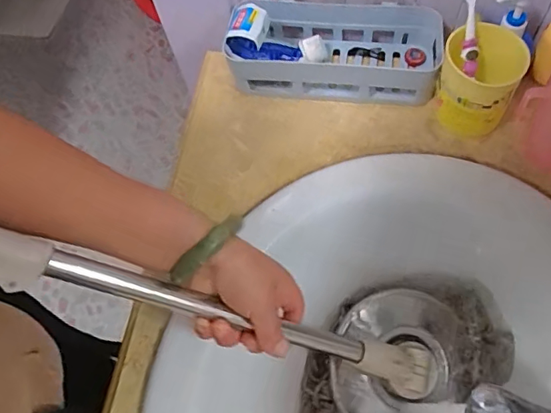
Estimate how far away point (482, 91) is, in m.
0.494
